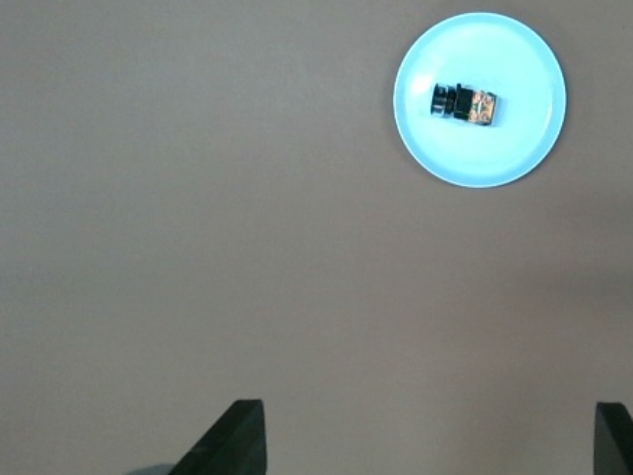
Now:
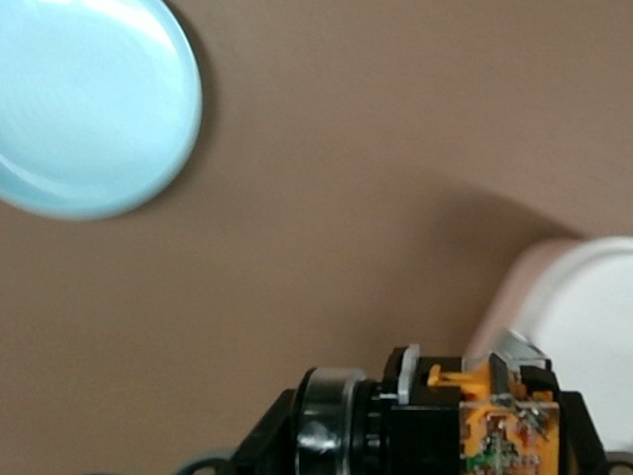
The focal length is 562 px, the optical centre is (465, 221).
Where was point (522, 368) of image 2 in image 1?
moved
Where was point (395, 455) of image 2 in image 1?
moved
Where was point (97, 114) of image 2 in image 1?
[500, 118]
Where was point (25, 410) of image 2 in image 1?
[509, 329]
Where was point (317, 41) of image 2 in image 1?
[620, 12]
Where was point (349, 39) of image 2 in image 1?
out of view
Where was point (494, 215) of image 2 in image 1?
out of view
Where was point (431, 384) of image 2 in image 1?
moved
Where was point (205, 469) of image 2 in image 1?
on the gripper
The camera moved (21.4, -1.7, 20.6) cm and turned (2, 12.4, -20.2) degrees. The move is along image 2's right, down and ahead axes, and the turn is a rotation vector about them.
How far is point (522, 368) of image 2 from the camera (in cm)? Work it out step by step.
Same point in image 1: it moved, so can't triangulate
Depth ≈ 14.4 cm
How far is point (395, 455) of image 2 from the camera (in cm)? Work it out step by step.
Same point in image 1: it moved, so can't triangulate
Depth ≈ 12.5 cm
